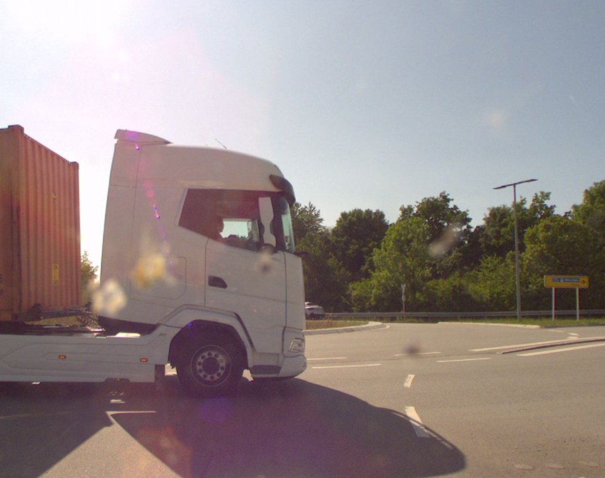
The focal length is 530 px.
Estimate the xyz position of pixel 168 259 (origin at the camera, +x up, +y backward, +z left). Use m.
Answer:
(-0.27, -7.47, 1.97)

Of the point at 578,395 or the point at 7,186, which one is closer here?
the point at 7,186

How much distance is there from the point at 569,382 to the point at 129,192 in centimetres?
755

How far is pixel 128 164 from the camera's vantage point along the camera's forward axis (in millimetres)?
7522

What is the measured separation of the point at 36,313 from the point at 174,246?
8.54 feet

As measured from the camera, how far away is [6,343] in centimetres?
698

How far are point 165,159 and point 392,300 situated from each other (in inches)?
1696

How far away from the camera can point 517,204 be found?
6175 centimetres

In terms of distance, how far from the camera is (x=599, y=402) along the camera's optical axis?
7853mm

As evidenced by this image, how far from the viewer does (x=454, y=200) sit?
233 ft

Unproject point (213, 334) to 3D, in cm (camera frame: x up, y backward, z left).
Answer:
(-136, -752, 130)

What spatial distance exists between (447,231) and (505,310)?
23635 millimetres

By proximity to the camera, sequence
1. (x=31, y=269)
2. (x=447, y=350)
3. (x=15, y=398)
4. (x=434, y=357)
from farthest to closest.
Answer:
(x=447, y=350) → (x=434, y=357) → (x=31, y=269) → (x=15, y=398)

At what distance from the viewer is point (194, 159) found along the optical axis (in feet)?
25.4

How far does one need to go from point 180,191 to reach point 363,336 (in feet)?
41.1

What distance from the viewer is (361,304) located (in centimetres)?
5025

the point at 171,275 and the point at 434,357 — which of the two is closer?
the point at 171,275

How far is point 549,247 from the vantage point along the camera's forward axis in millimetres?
49556

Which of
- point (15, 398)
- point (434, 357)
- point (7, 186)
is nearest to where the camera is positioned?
point (15, 398)

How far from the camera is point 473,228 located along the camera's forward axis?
66717mm

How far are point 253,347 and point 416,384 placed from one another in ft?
9.50

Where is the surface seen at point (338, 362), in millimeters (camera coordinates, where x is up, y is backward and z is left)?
(-2607, -11624, -673)

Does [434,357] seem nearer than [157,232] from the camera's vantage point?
No
